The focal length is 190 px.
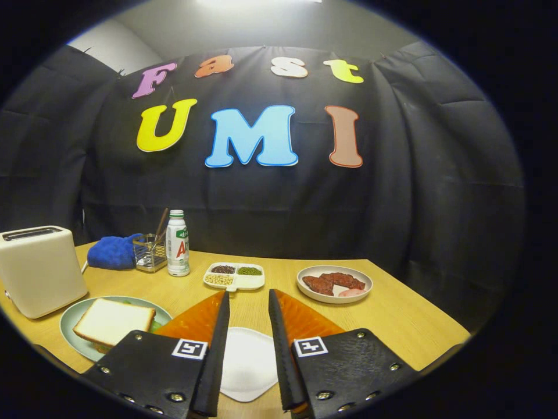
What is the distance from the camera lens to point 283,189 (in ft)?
2.33

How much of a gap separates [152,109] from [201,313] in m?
1.06

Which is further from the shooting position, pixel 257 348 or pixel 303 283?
pixel 303 283

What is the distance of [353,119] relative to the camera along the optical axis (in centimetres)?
72.0

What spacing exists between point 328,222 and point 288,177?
0.26 metres

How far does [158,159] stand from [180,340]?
0.84m

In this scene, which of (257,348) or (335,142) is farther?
(335,142)

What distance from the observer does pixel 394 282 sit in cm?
45.5

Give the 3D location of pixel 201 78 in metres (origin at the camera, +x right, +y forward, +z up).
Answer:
(-0.362, 0.701, 0.791)

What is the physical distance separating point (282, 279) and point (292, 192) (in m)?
0.37

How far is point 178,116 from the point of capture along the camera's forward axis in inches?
27.14

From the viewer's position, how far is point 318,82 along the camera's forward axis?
71.6 centimetres

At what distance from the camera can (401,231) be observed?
0.71 m

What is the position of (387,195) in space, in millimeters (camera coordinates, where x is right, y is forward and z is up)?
(469, 720, 70)

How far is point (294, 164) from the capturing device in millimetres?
705

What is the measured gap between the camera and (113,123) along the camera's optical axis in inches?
25.90

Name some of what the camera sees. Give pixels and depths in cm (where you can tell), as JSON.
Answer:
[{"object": "pale green plate", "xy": [76, 317]}, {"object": "blue cloth", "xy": [111, 251], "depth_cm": 36.7}, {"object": "light wooden table", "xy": [396, 320]}, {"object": "cream toaster", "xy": [38, 269]}, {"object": "white tray", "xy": [247, 361]}]

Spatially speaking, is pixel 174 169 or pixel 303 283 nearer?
pixel 303 283
